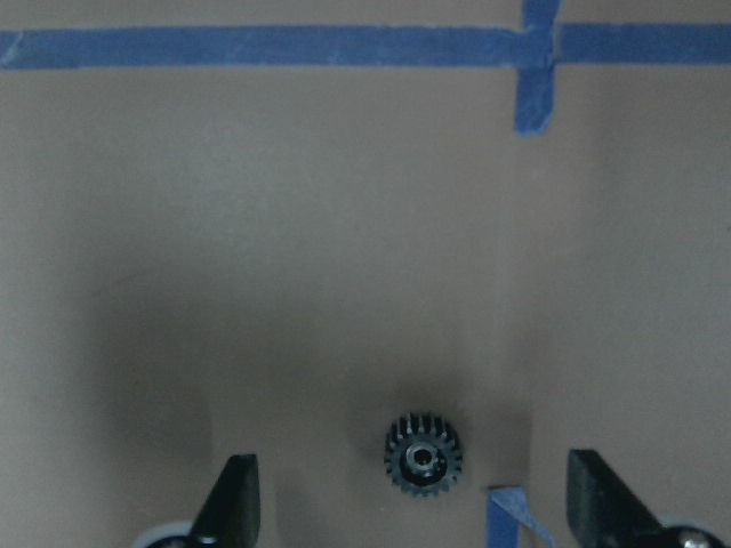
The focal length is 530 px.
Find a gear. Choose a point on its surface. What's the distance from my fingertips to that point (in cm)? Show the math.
Where the fingertips would meet: at (409, 466), depth ≈ 16.0 cm
Gear: at (423, 459), depth ≈ 15.2 cm
Forward = object depth − fingertip depth = 15.2 − 16.0 = -0.8 cm
Right of the fingertips ≈ 0.3 cm
Down from the fingertips ≈ -0.5 cm
Straight-line distance = √(forward² + right² + down²) = √((-0.8)² + 0.3² + (-0.5)²) = 1.0 cm
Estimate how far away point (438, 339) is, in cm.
15.1
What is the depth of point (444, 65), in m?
0.137
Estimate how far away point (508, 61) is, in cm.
13.6
